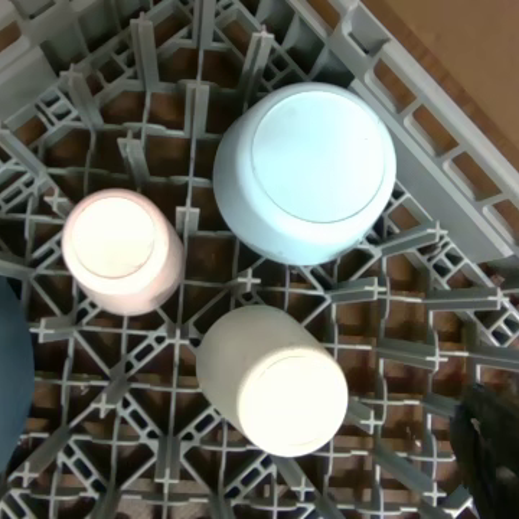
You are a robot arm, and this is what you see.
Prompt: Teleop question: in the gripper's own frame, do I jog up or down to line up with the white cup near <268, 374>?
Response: Down

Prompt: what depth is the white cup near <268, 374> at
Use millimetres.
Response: About 227mm

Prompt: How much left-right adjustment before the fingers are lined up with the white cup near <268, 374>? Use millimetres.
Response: 25mm to the right

